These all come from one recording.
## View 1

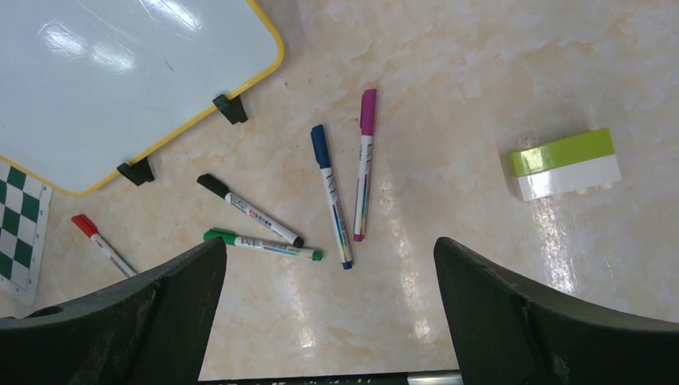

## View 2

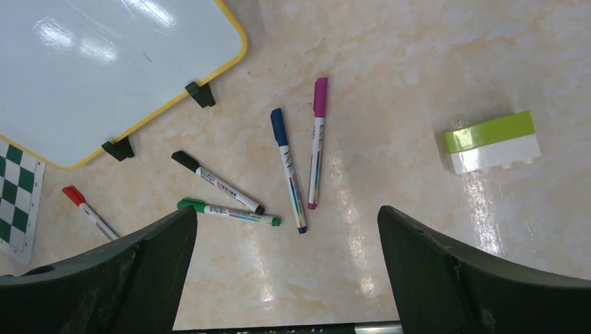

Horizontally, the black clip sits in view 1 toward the left.
